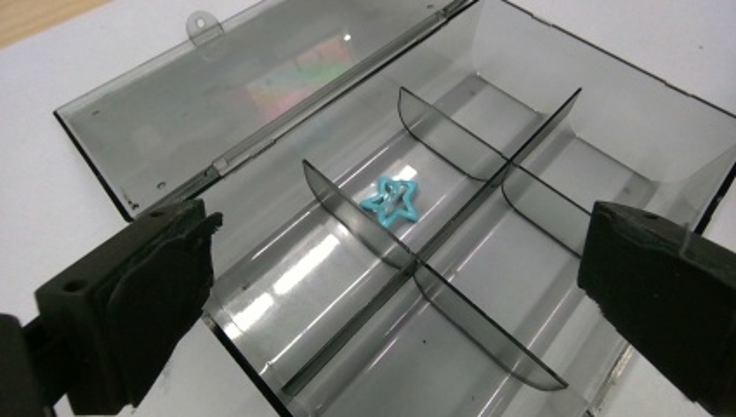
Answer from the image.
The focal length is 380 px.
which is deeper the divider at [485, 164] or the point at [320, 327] The divider at [485, 164], it's more distant.
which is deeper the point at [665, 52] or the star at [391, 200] The point at [665, 52], it's more distant.
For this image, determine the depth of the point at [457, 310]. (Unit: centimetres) Maybe 13.3 cm.
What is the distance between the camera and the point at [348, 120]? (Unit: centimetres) 16.3 cm or so.
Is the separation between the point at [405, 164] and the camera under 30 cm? yes
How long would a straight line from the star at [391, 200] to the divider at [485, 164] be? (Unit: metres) Looks like 0.044 m.
